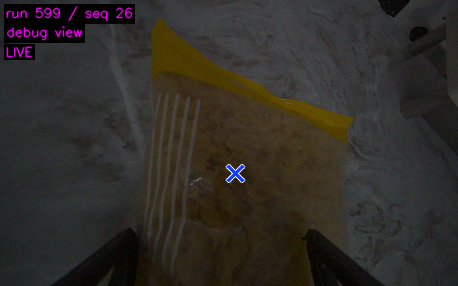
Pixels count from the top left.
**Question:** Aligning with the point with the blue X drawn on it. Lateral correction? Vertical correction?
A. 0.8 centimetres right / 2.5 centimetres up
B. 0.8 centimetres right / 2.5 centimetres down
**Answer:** A

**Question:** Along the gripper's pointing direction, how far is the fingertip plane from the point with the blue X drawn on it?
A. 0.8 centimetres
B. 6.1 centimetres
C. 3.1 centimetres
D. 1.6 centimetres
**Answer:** C

